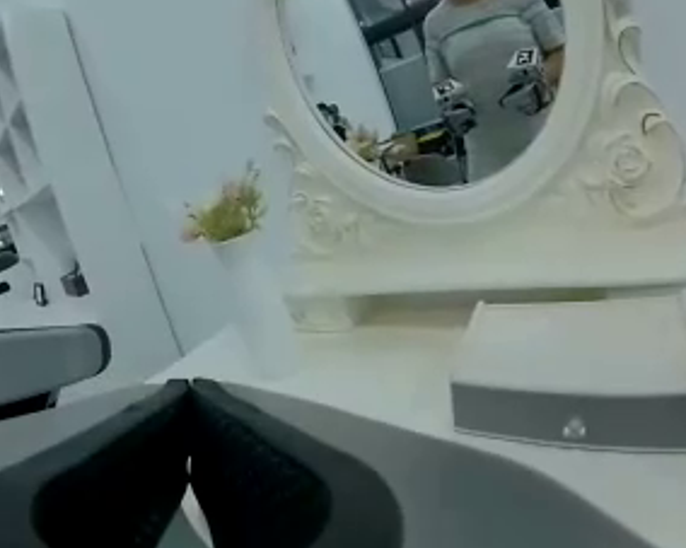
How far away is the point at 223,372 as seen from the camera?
0.637 m

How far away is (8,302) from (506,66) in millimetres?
2472

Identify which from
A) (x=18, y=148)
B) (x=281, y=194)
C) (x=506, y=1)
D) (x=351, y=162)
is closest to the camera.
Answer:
(x=506, y=1)

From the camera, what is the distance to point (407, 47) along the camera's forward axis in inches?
22.35

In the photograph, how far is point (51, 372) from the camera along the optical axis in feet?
0.400

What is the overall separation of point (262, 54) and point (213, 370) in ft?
2.011

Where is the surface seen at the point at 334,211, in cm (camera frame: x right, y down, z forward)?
(-1.3, -11.9, 71.4)

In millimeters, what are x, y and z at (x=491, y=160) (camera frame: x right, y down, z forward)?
(243, -168, 591)

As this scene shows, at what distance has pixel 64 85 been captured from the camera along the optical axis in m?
0.881

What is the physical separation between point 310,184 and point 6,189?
1563mm

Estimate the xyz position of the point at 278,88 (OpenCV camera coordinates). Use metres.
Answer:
(-0.104, -0.354, 0.643)

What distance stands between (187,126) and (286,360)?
64.2cm

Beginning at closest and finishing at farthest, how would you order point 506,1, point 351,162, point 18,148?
1. point 506,1
2. point 351,162
3. point 18,148

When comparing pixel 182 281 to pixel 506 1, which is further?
pixel 182 281

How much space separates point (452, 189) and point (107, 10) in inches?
43.00

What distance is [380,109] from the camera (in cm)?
62.7

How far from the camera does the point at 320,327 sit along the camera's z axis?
0.698 m

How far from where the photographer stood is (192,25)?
2.224 ft

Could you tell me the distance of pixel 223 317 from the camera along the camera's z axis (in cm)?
109.2

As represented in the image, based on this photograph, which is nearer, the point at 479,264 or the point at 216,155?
the point at 479,264

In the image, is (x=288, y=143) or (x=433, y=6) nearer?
(x=433, y=6)

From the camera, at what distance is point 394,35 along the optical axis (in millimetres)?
564

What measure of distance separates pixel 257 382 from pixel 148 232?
0.804 metres
